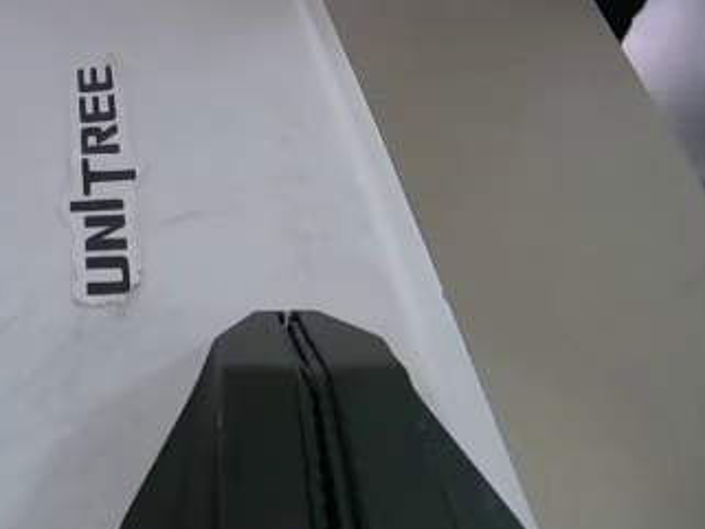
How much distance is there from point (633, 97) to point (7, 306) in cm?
20.9

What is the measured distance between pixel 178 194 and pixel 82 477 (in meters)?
0.04

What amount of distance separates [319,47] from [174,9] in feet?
0.09

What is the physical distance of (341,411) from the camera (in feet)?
0.24

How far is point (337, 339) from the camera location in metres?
0.09

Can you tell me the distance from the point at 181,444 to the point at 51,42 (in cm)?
9.7

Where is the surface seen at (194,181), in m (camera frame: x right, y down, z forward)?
(-0.023, -0.012, 0.123)

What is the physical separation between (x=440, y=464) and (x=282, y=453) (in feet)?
0.04

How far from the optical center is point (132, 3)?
0.15 meters

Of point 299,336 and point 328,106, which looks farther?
point 328,106

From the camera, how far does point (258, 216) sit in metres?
0.12

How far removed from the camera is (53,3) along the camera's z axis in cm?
15.1

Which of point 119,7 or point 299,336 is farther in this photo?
point 119,7

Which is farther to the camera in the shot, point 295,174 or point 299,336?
point 295,174

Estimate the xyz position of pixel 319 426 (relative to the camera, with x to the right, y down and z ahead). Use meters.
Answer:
(-0.003, 0.013, 0.071)

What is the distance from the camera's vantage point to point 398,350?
0.344 feet

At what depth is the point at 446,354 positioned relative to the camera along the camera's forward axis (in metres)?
0.11

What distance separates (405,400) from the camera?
75 mm

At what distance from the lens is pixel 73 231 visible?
0.381 feet

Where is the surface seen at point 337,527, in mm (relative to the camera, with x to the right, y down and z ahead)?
(-1, 19, 64)
